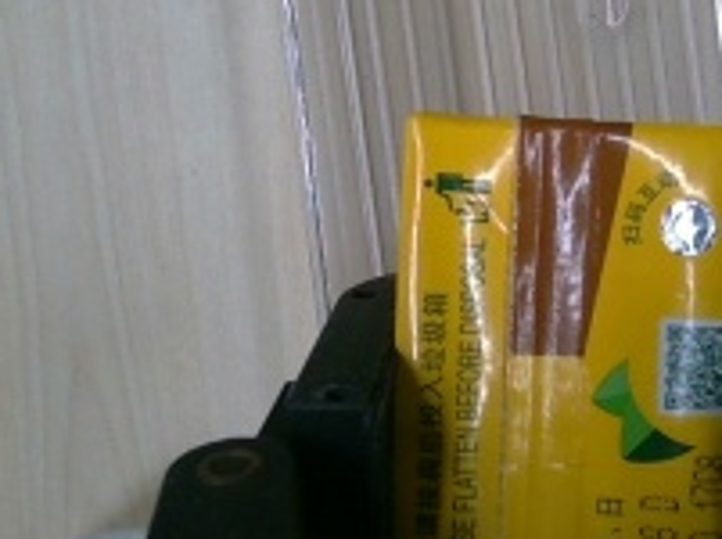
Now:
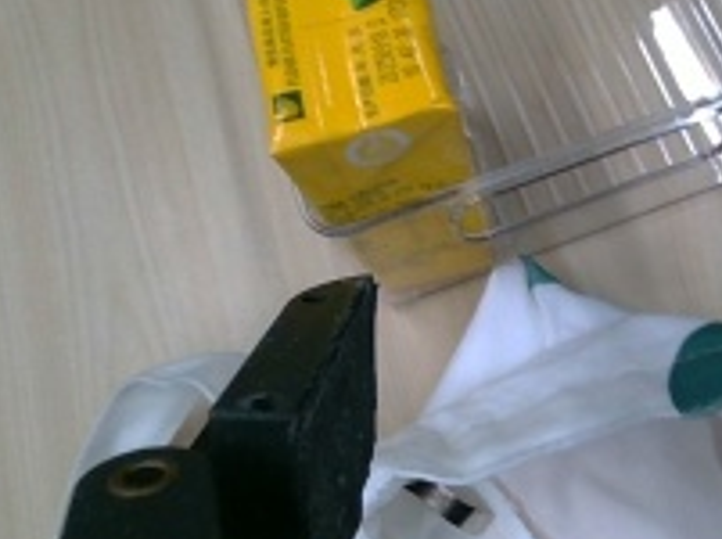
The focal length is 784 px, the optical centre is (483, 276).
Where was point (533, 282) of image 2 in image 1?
hidden
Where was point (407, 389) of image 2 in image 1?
out of view
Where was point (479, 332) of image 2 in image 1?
out of view
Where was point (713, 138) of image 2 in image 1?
out of view
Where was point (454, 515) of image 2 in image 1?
out of view
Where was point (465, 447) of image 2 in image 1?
out of view
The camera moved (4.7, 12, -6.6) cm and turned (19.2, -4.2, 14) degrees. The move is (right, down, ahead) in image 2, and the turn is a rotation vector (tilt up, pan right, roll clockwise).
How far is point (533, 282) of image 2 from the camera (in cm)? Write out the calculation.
In image 1: hidden, so can't triangulate
Depth by eye ≈ 23.8 cm
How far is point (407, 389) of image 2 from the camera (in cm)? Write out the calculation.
In image 1: out of view, so can't triangulate
Depth by eye ≈ 26.0 cm
